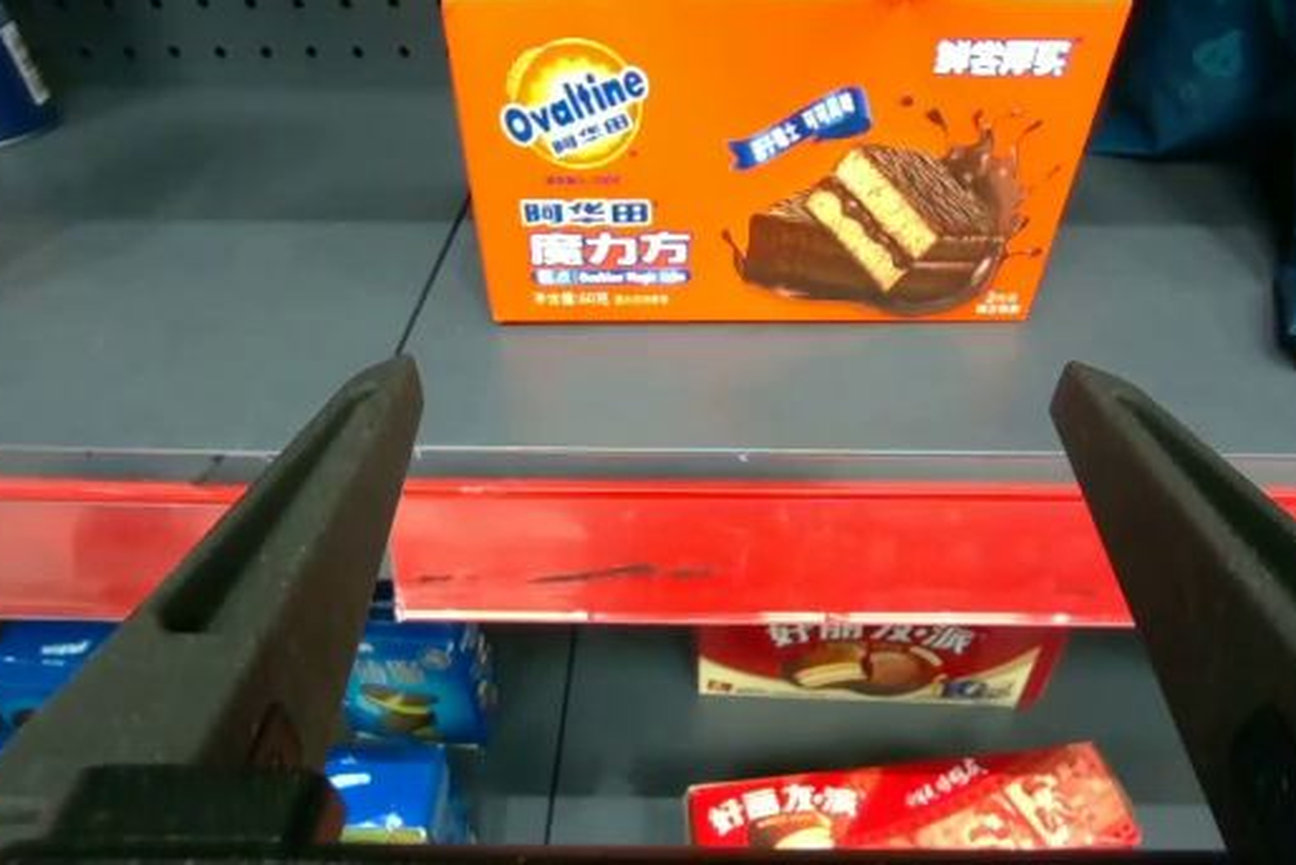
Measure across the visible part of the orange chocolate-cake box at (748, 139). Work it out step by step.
True span ~ 18.4 cm
Edges: (465, 139), (1082, 139)
Span in pixels = 1082 - 465 = 617 px
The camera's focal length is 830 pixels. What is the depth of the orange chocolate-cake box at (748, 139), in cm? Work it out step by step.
Depth = focal length * true span / span in pixels = 830 * 18.4 / 617 = 24.8 cm
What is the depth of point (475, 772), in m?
0.563
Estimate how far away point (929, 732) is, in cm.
59.3
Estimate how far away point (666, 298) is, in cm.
27.0
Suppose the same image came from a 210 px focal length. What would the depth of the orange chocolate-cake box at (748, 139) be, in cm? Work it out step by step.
Depth = focal length * true span / span in pixels = 210 * 18.4 / 617 = 6.3 cm
